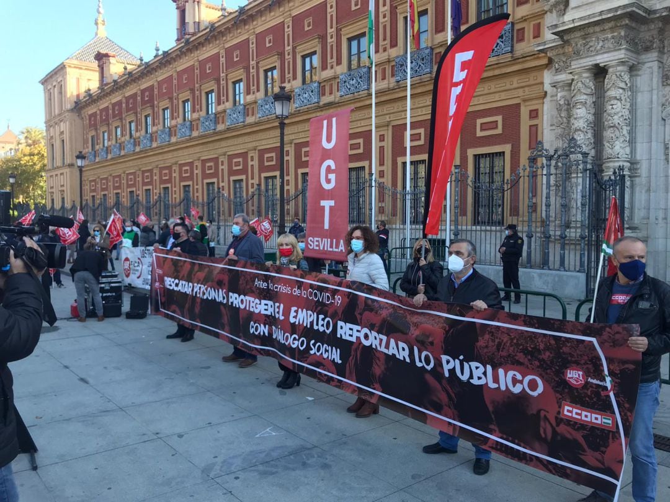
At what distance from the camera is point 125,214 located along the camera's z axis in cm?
3169

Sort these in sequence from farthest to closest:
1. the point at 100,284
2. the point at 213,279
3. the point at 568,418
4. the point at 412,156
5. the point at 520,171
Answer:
the point at 412,156
the point at 520,171
the point at 100,284
the point at 213,279
the point at 568,418

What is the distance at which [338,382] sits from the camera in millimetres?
5273

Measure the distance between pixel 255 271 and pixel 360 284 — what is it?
78.0 inches

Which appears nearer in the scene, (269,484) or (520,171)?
(269,484)

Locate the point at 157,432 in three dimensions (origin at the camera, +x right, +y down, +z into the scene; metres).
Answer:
(-1.58, 1.62, 4.87)

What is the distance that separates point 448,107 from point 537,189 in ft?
30.7

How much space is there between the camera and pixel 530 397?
3.60 metres

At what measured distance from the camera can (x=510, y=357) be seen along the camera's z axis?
372 cm

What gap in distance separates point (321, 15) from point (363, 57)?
2999 mm

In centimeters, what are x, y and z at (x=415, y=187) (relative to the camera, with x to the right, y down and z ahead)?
(252, -200, 1719)

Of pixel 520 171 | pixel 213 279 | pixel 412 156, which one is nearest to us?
pixel 213 279

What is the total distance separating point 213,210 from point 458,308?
21586 millimetres

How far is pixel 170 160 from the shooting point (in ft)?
103

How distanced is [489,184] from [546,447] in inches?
500

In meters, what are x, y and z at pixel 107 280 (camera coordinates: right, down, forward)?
(-4.30, 0.56, 10.34)

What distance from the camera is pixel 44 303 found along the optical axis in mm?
2732

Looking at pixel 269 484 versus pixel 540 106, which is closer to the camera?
pixel 269 484

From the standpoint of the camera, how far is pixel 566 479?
3.64 metres

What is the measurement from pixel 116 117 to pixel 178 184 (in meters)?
11.9

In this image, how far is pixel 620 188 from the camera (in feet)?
37.6

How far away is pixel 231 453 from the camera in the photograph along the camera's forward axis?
4438 millimetres
